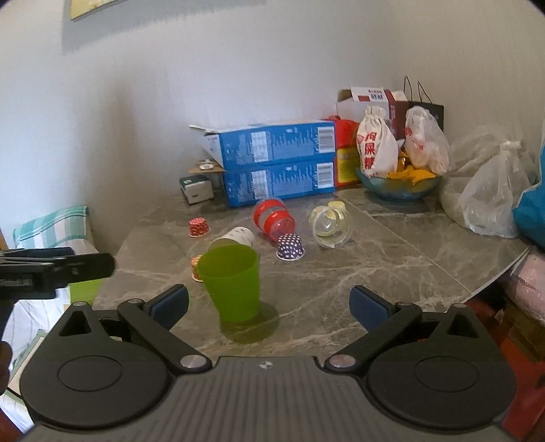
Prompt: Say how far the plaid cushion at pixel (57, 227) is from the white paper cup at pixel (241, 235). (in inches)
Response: ~32.4 inches

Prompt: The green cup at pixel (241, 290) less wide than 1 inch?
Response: No

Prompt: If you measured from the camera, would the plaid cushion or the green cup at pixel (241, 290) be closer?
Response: The green cup

